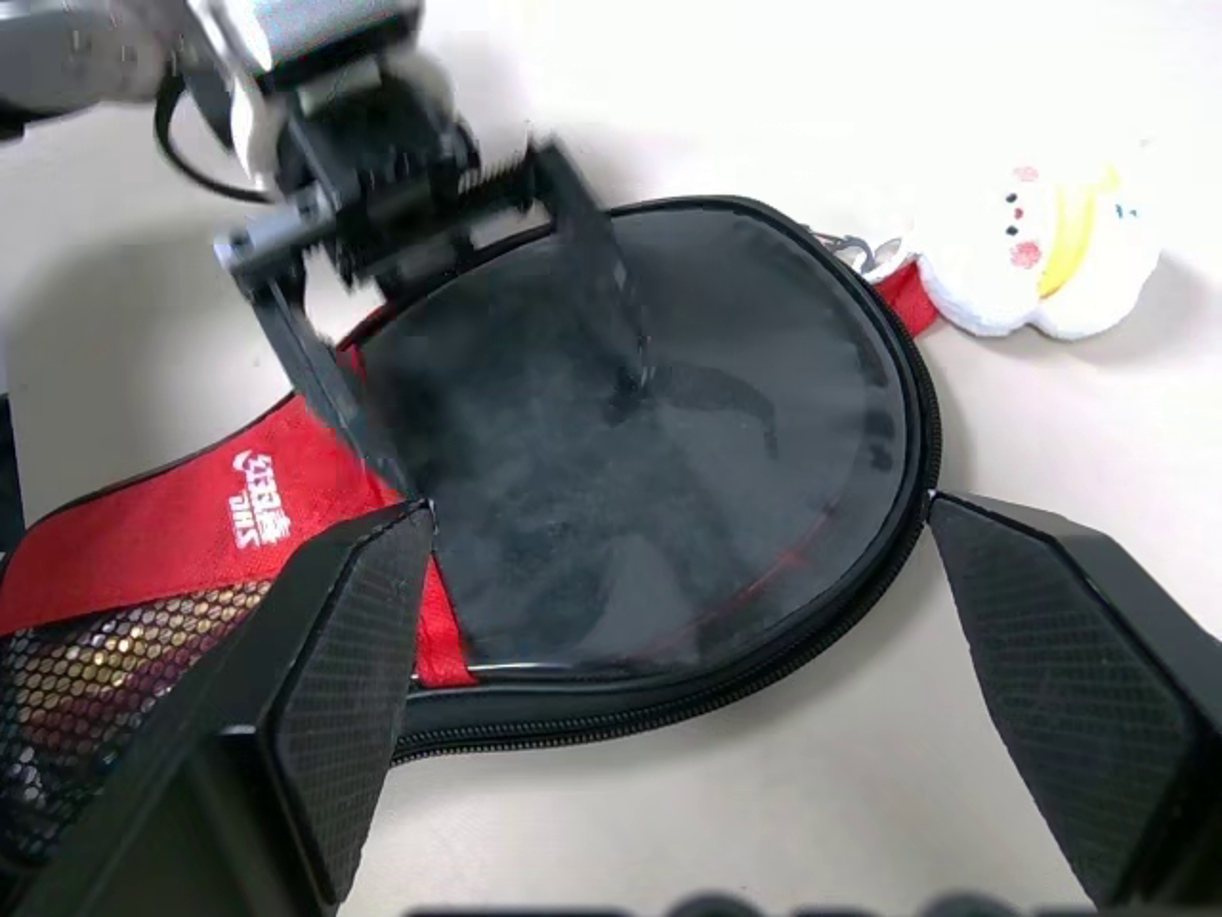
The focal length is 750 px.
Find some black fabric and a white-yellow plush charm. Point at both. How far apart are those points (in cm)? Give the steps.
Black fabric: pixel (621, 535), depth ≈ 20.0 cm
White-yellow plush charm: pixel (1051, 249), depth ≈ 21.6 cm
Offset across the image ≈ 15.0 cm
Depth offset = 21.6 − 20.0 = 1.6 cm
Total distance = √(offset across the image² + depth offset²) = √(15.0² + 1.6²) = 15.1 cm
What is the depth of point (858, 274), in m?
0.235
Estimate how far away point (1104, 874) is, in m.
0.067
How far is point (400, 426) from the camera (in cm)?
22.8
